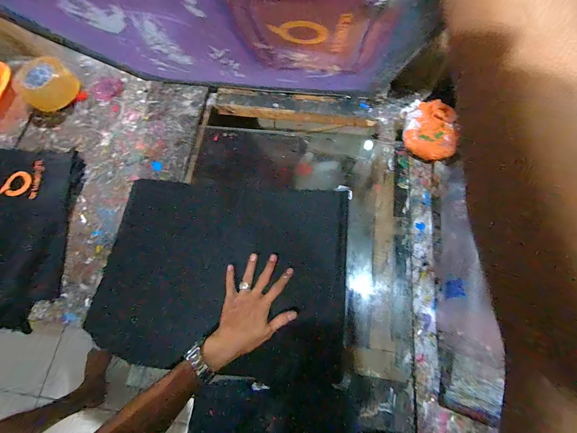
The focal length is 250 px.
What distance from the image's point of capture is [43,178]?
566mm

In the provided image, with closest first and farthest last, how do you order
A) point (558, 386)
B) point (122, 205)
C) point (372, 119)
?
point (558, 386)
point (122, 205)
point (372, 119)

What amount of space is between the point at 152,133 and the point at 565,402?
2.442ft

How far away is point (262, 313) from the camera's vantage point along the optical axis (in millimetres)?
468

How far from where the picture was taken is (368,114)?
622mm

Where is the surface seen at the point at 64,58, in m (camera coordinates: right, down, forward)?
(-0.558, -0.391, 0.633)

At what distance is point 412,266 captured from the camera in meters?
0.501

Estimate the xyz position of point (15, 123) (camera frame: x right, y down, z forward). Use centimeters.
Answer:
(-67.8, -22.9, 63.2)

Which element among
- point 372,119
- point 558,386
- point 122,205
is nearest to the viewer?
point 558,386

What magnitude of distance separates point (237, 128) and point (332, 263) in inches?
16.01

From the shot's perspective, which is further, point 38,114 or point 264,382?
point 38,114

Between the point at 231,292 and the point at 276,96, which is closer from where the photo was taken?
the point at 231,292

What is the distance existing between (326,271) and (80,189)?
23.03 inches

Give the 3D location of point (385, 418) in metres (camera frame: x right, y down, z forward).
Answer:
(0.160, 0.335, 0.422)

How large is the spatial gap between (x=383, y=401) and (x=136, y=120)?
80.2cm

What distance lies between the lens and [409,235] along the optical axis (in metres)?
0.525

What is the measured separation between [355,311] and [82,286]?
0.543 m

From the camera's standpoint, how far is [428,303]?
1.561 feet

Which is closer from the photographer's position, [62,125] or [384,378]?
[384,378]

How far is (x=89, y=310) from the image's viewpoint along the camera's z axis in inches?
20.16

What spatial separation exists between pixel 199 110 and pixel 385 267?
57.2 cm

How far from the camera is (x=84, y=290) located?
509 mm

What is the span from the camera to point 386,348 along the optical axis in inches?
18.20
